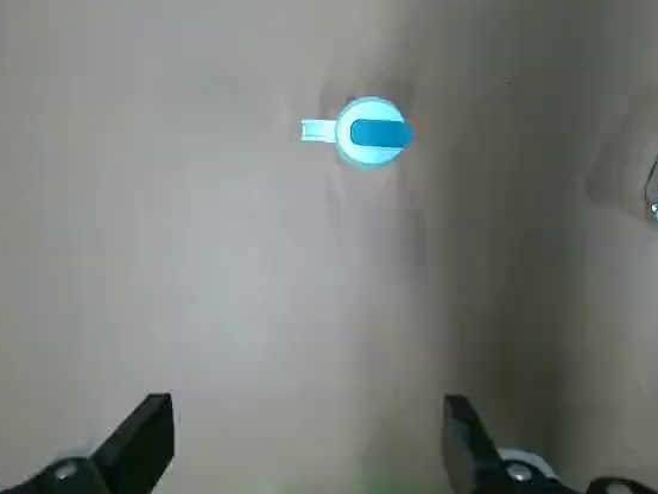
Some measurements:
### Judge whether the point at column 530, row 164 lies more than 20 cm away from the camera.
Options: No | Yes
Yes

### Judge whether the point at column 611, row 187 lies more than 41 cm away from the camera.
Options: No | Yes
Yes

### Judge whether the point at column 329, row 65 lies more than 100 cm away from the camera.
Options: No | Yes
No

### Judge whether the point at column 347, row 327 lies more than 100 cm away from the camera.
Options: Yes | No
No

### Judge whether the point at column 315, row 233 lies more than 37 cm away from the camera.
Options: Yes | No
Yes

